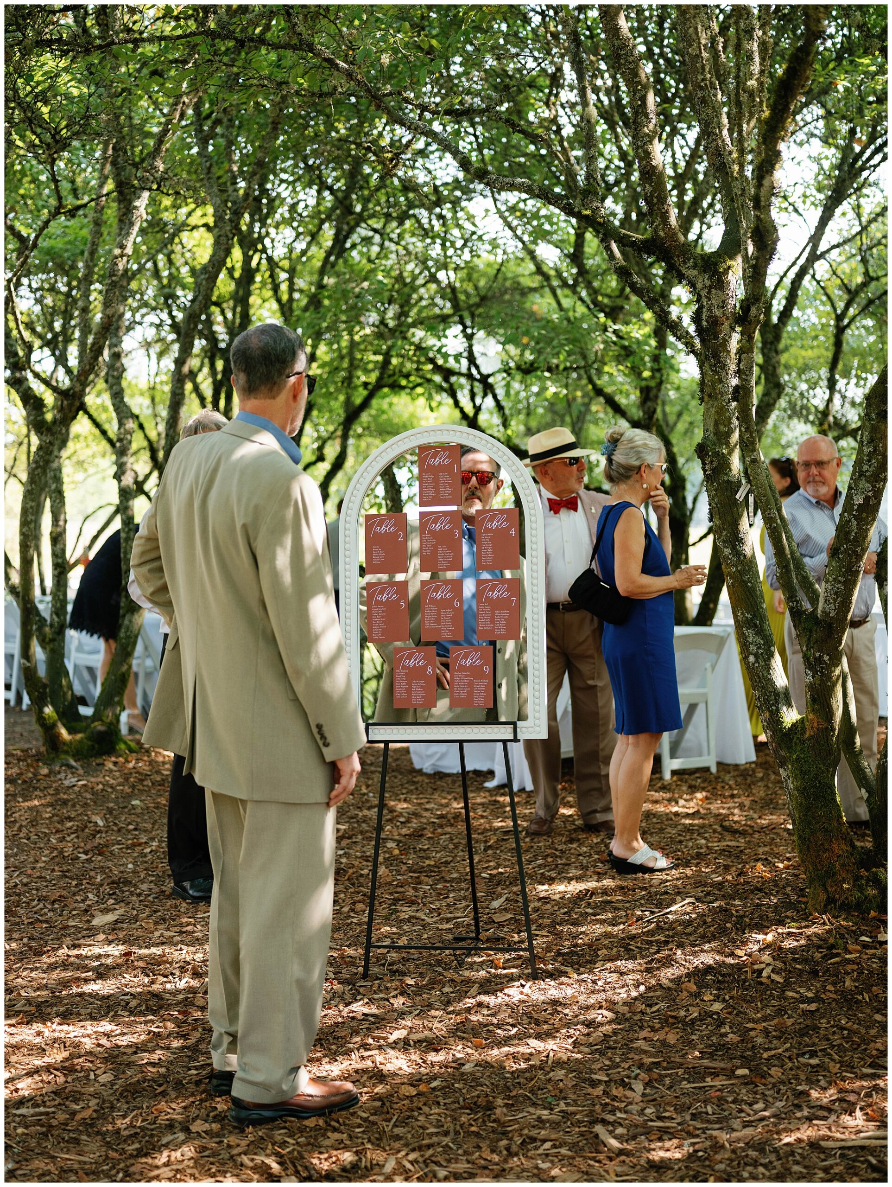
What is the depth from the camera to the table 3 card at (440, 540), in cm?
384.0
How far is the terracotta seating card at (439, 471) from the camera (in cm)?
384.0
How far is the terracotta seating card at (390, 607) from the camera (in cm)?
386.3
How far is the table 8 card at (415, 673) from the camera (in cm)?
386.1
